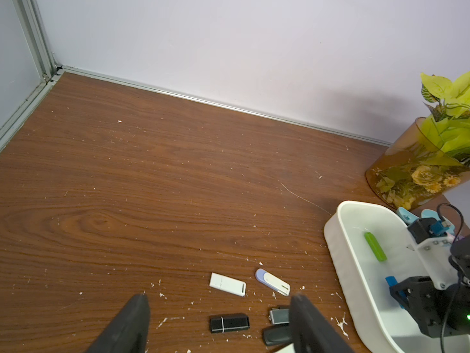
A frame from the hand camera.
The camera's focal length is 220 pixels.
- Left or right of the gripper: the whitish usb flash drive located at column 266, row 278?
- Right
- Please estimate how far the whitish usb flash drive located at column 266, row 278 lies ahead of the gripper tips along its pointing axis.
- 17.5 cm
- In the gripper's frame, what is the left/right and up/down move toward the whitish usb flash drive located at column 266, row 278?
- Right: 7.3 cm, down: 20.8 cm
